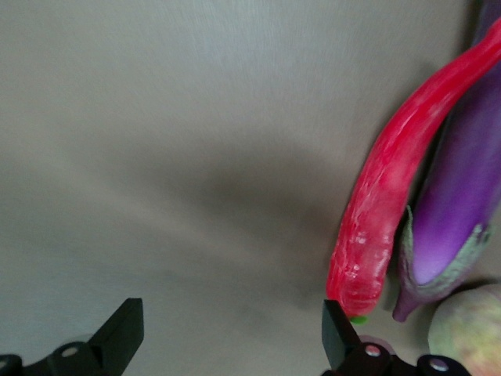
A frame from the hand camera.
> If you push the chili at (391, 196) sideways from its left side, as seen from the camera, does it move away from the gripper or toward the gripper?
Away from the gripper
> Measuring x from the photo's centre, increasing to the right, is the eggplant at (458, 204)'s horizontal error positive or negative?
Positive
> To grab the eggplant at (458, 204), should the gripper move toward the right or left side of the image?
Right
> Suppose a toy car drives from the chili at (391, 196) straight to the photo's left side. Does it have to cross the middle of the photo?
Yes
